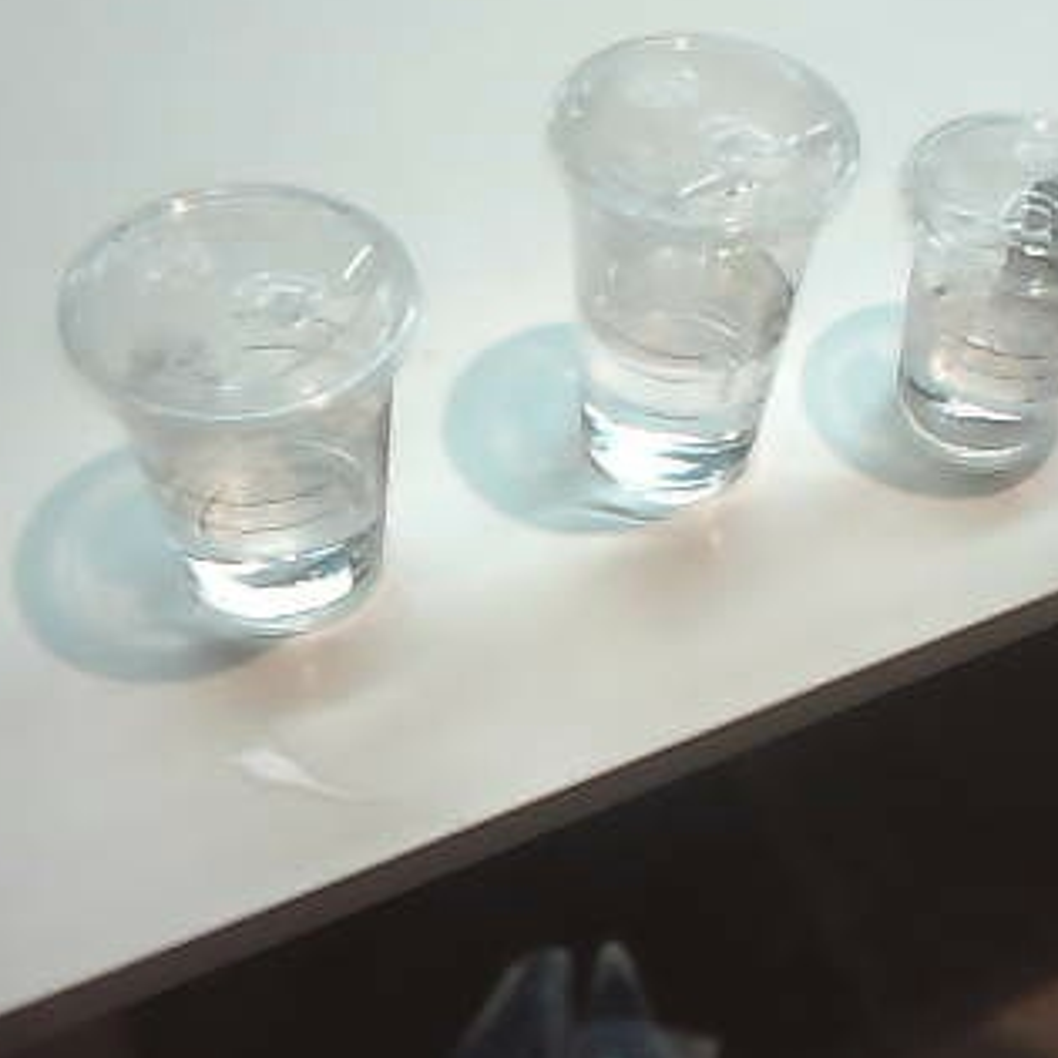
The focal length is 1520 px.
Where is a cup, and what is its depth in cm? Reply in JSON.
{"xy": [240, 317], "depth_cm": 42.6}
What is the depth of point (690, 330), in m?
0.482
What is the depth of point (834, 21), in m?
0.773
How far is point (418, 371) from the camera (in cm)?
58.3
